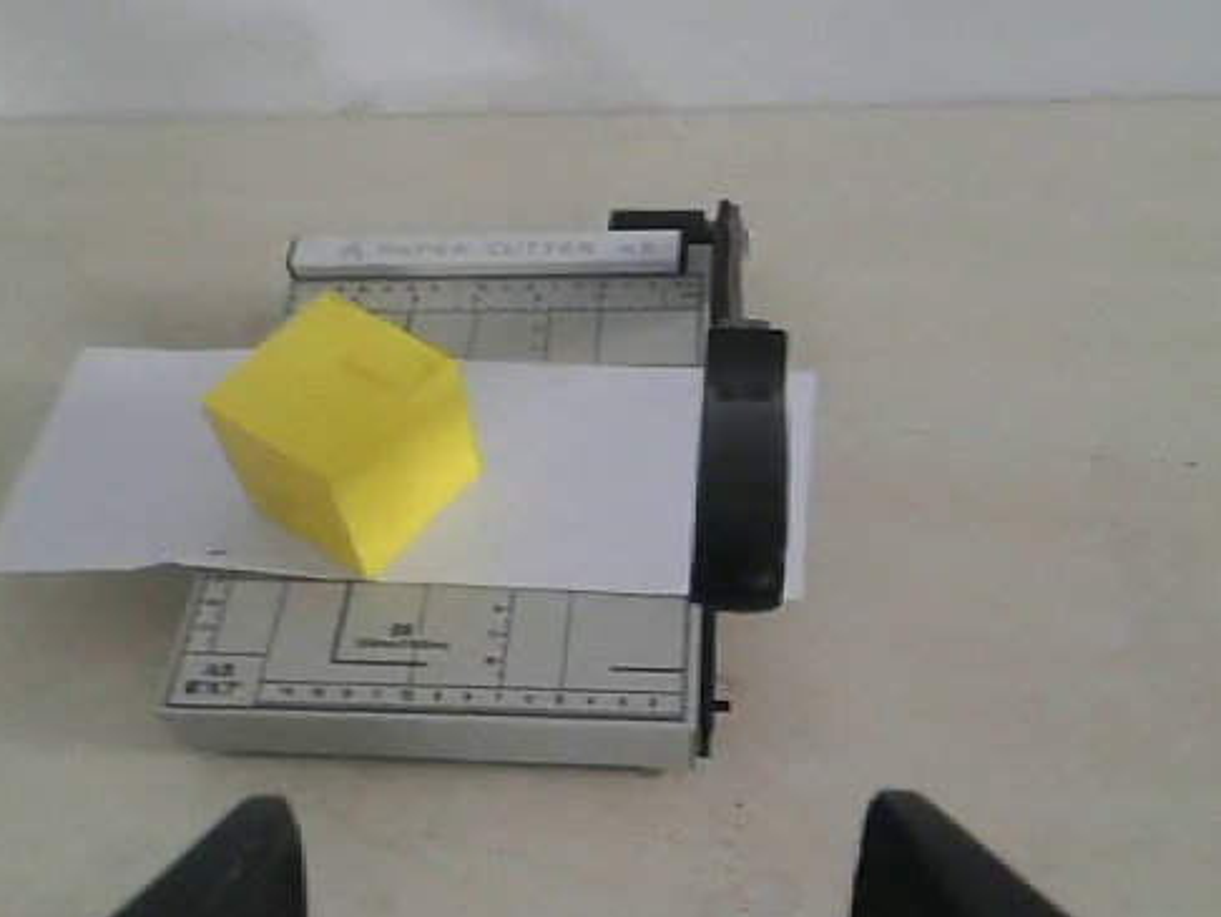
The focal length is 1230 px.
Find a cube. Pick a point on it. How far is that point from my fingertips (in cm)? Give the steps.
Where the fingertips would meet: pixel (578, 876), depth ≈ 12.0 cm
Cube: pixel (345, 428), depth ≈ 38.8 cm
Forward = object depth - fingertip depth = 38.8 - 12.0 = 26.8 cm
Right of the fingertips ≈ -7.4 cm
Down from the fingertips ≈ -6.9 cm
Distance = √(forward² + right² + down²) = √(26.8² + (-7.4)² + (-6.9)²) = 28.6 cm
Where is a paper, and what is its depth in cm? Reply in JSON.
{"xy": [579, 503], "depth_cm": 43.7}
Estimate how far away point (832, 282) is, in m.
0.54
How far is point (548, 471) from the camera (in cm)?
44.7
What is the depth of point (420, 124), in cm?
62.6
